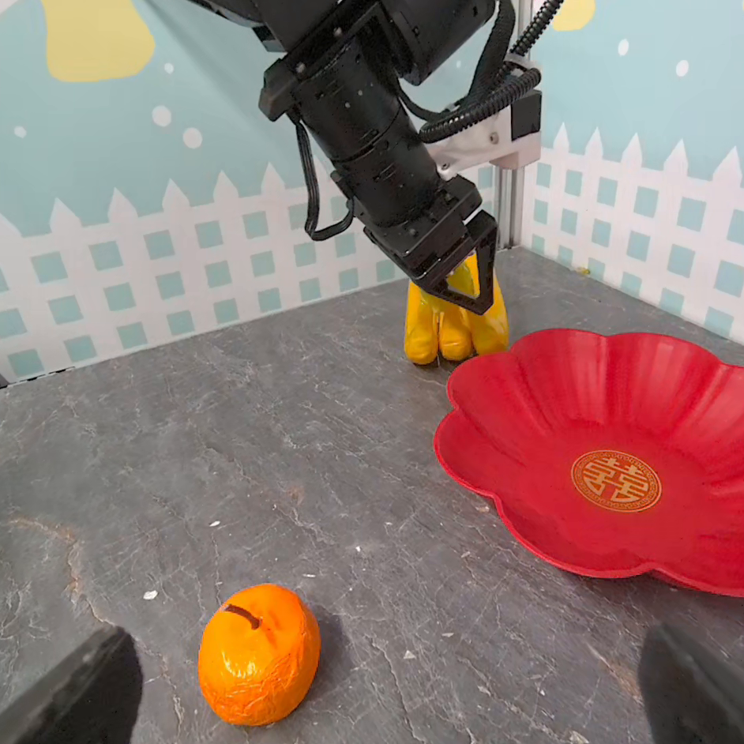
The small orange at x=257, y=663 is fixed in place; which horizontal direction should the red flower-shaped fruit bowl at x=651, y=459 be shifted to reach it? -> left
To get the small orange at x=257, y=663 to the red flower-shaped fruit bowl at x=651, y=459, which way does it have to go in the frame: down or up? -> up
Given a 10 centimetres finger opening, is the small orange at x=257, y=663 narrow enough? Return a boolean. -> true
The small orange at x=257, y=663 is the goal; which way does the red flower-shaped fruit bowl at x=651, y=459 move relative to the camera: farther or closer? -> closer
